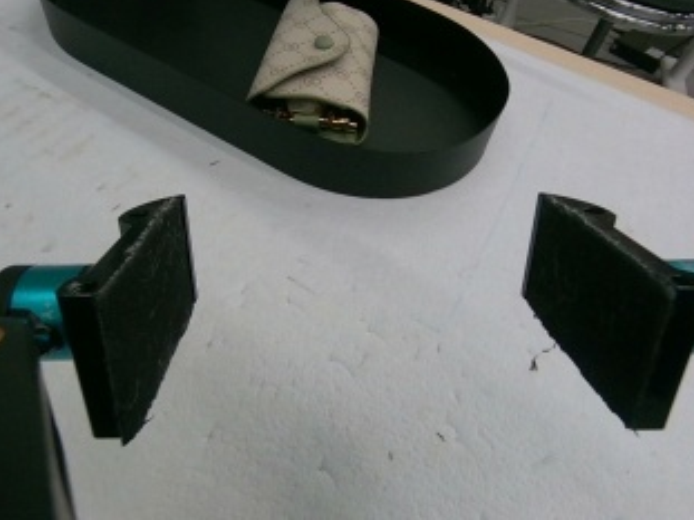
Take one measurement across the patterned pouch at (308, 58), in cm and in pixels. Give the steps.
Actual span ≈ 5.7 cm
Opposite edges: (272, 43), (368, 84)
Apparent span = √((368 − 272)² + (84 − 43)²) = 104 px
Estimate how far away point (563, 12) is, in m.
1.948
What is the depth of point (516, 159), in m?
0.272
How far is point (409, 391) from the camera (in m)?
0.176
